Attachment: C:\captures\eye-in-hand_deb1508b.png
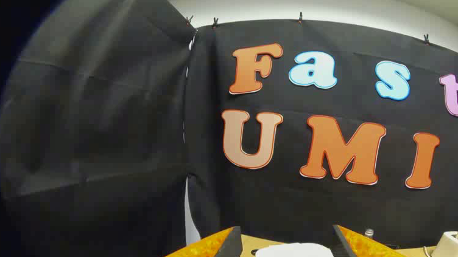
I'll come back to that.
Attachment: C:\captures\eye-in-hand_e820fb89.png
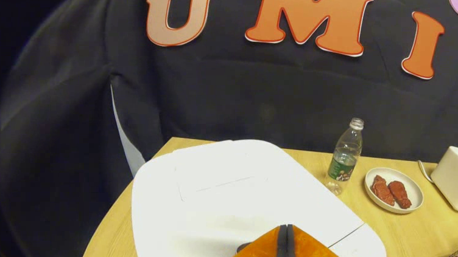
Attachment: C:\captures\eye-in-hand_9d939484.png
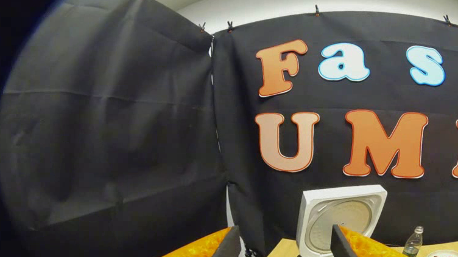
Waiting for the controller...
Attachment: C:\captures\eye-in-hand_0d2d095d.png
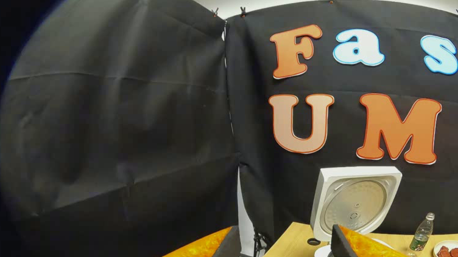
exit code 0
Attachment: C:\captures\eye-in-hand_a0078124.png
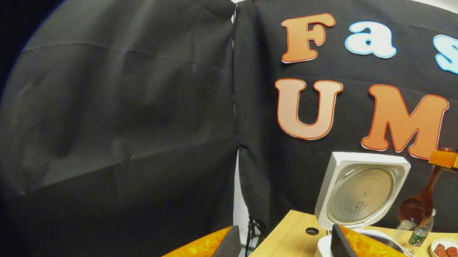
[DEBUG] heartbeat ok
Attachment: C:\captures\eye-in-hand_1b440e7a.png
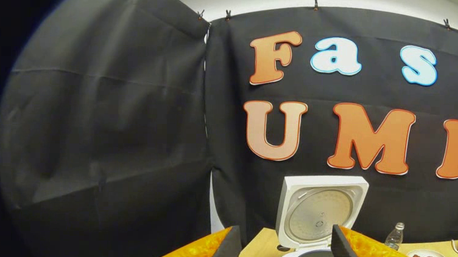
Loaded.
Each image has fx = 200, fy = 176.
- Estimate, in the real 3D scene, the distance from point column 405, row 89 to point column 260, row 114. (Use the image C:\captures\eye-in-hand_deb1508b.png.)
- 71.9 cm.
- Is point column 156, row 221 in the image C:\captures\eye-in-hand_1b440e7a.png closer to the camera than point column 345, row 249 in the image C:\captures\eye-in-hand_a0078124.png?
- No.
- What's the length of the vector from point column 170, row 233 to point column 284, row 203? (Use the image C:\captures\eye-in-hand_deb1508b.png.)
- 64.4 cm.
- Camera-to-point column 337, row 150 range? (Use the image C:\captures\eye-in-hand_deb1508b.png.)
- 70.6 cm.
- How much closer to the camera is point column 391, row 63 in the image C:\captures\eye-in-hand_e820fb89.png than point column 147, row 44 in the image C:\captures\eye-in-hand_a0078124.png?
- 20.7 cm.
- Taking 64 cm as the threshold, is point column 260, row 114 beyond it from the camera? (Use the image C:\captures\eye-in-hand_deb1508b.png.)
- Yes.
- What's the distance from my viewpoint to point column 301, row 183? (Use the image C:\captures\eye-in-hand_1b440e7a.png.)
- 34.9 cm.
